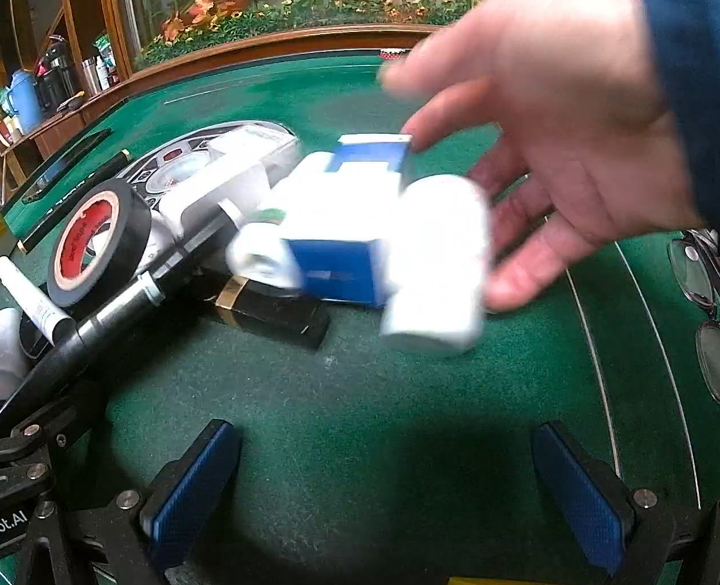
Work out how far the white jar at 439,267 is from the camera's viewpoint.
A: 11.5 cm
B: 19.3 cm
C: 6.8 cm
A

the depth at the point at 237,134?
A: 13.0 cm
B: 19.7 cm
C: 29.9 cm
B

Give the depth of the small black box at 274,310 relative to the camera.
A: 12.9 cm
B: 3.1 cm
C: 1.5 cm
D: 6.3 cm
A

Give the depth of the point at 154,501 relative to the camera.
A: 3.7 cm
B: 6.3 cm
B

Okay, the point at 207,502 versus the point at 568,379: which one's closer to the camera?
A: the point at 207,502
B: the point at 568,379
A

